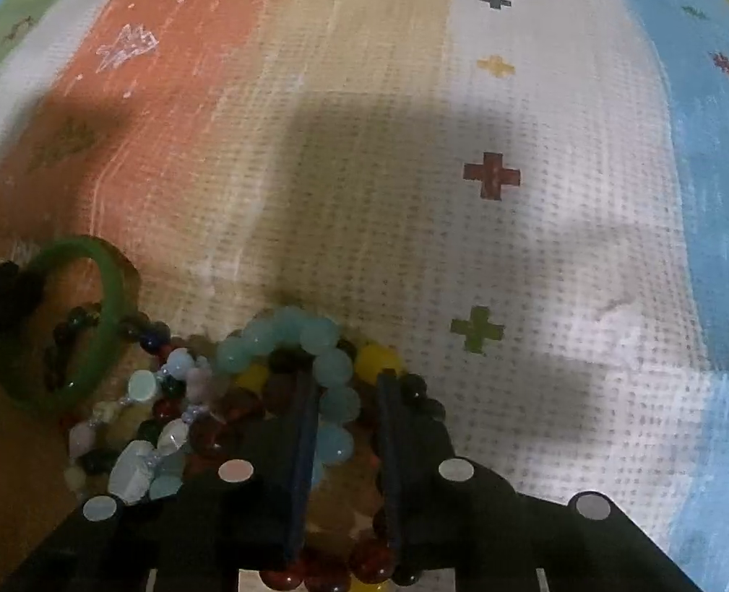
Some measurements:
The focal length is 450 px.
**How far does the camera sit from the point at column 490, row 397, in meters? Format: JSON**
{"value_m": 0.127}

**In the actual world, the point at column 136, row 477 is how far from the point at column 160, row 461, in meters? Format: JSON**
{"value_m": 0.010}

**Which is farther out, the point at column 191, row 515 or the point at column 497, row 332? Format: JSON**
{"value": "point at column 497, row 332"}

